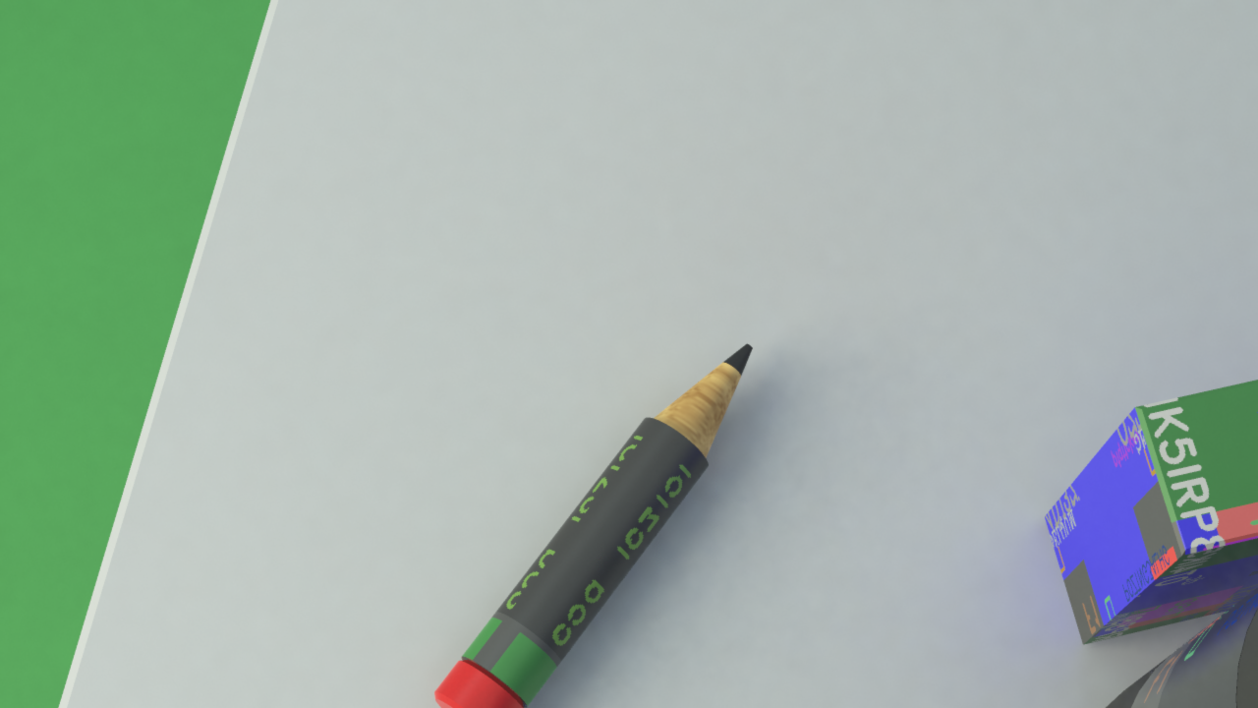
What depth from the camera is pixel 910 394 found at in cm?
49.0

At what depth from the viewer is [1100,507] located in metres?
0.444

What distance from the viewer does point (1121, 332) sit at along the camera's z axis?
0.496m

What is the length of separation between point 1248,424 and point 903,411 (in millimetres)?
93

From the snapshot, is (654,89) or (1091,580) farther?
(654,89)

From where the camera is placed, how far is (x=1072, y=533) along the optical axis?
1.526 feet

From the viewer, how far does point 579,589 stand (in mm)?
459

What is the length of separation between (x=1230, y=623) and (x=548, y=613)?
135mm

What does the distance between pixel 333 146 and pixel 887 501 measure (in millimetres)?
135

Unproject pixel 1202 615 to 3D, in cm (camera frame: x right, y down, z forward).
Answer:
(11.2, 5.1, 47.5)

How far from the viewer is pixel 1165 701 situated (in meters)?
0.402

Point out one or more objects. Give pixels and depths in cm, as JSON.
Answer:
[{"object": "marker", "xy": [593, 550], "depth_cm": 46.1}]

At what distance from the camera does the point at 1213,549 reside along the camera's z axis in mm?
405

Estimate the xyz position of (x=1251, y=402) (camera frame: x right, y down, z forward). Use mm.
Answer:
(106, 8, 412)

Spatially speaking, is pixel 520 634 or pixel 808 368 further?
pixel 808 368

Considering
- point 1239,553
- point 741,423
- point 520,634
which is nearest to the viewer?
point 1239,553

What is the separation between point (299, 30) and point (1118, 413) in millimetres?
187

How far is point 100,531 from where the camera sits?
1281mm
